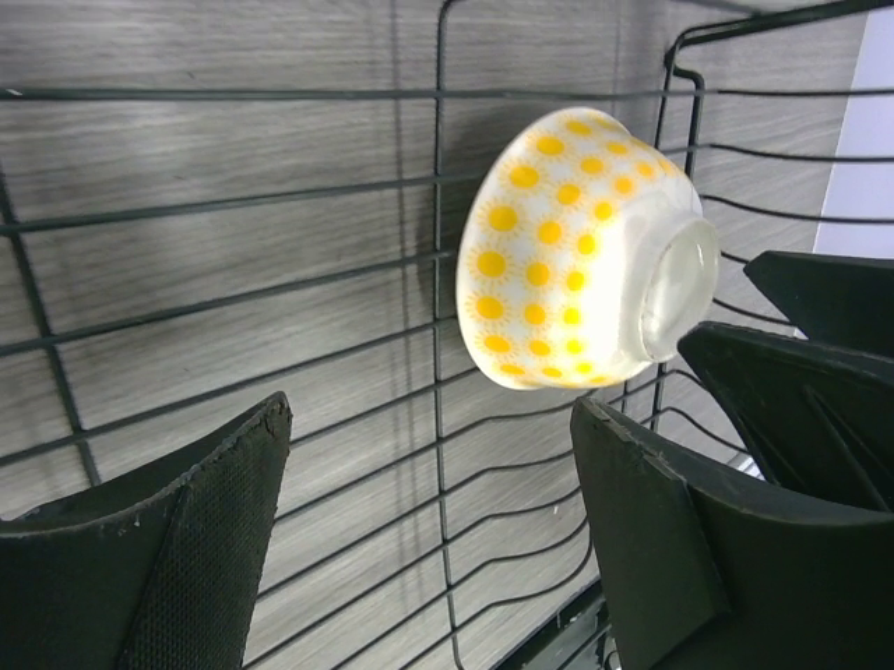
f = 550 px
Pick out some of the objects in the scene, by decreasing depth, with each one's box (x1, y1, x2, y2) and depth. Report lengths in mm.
- black wire dish rack: [0, 0, 894, 670], 413 mm
- white yellow dotted bowl: [457, 107, 719, 389], 180 mm

